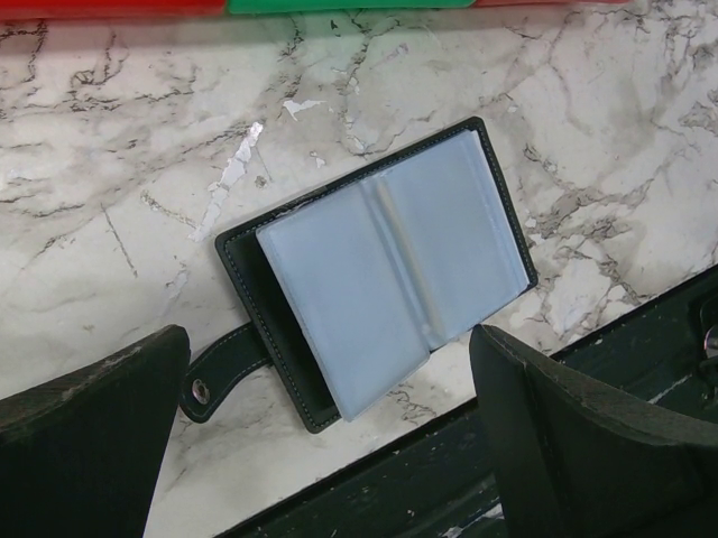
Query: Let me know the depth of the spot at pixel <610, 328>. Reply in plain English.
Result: Relative to the camera, the spot at pixel <610, 328> sits at a depth of 329 millimeters.
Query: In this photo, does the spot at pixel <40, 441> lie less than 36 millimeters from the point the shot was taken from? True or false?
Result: False
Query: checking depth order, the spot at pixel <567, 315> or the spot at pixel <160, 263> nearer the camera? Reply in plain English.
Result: Of the spot at pixel <567, 315> and the spot at pixel <160, 263>, nearest the camera position is the spot at pixel <160, 263>.
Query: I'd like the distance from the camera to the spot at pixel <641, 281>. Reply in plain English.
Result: From the lens, the spot at pixel <641, 281> is about 338 millimeters away.
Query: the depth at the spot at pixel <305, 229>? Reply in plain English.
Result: By my estimate, the spot at pixel <305, 229> is 211 millimeters from the camera.
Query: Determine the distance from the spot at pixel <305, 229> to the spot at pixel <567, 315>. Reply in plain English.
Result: The Euclidean distance from the spot at pixel <305, 229> to the spot at pixel <567, 315> measures 188 millimeters.
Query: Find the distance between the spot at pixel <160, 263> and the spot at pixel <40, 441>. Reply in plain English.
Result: The spot at pixel <160, 263> and the spot at pixel <40, 441> are 133 millimeters apart.
